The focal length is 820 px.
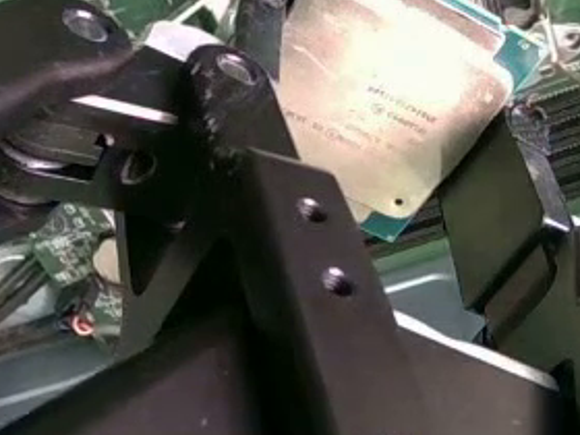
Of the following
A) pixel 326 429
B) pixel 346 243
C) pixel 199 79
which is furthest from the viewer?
pixel 199 79

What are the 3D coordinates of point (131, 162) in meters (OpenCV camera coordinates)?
(-0.022, -0.008, 0.115)

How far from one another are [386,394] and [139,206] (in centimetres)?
5.7

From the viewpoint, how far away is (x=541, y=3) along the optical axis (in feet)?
0.73

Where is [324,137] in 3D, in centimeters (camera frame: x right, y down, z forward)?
(0.6, -1.5, 15.0)

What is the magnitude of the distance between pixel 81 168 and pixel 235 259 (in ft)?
0.11

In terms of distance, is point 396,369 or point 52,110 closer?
point 396,369

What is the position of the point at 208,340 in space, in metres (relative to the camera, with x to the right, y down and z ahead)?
(-0.008, 0.011, 0.078)

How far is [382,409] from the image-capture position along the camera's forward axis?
0.231ft

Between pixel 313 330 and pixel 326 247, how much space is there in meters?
0.01

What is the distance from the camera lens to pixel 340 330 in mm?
76

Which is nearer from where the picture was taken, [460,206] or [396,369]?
[396,369]

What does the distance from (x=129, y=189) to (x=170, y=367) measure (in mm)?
47

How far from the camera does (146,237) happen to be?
11.9 centimetres

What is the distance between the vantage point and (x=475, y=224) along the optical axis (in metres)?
0.14

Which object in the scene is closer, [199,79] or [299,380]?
[299,380]

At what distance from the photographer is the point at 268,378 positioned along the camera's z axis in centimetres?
7.6

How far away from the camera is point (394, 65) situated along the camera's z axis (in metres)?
0.14

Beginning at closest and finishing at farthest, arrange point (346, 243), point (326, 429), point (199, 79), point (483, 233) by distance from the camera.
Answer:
point (326, 429), point (346, 243), point (199, 79), point (483, 233)

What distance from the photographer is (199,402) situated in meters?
0.07

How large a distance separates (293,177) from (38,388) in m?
0.25

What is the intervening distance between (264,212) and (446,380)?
0.084ft

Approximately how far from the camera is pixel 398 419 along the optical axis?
0.07 m
